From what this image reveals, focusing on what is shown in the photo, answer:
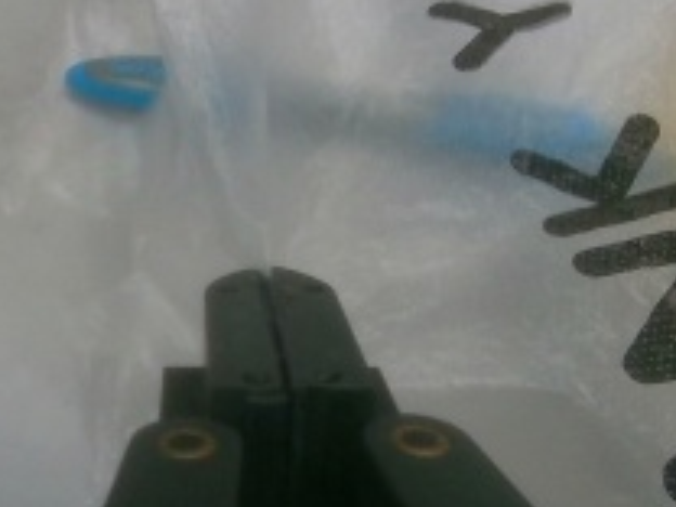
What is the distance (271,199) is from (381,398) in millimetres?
79

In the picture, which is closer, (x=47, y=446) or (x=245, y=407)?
(x=245, y=407)

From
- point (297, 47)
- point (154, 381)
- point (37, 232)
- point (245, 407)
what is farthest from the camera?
point (297, 47)

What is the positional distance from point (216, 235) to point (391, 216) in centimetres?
3.9

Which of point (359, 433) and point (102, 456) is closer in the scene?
point (359, 433)

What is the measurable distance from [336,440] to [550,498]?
72 millimetres

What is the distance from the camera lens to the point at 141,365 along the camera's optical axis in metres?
0.128

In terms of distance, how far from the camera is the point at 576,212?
0.165 metres

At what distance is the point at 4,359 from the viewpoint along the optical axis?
13.4 cm

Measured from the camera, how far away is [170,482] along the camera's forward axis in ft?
0.209

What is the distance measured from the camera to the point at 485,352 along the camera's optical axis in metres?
0.146

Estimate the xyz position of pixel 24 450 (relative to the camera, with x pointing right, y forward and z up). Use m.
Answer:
(-0.061, 0.127, -0.038)

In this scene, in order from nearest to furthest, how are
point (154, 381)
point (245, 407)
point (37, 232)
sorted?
point (245, 407), point (154, 381), point (37, 232)

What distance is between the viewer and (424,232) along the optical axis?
155mm

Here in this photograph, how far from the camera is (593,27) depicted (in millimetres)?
184

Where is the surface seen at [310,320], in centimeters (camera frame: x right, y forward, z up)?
(-0.4, 9.7, -0.9)

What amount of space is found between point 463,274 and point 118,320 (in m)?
0.070

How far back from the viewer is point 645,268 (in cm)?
16.1

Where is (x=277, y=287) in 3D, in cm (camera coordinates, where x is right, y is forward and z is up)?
(-1.0, 11.1, -0.5)

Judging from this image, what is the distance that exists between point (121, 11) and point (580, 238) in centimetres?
12.1

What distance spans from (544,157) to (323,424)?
108 millimetres

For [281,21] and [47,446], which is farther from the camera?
[281,21]

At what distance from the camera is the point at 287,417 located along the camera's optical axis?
0.080m
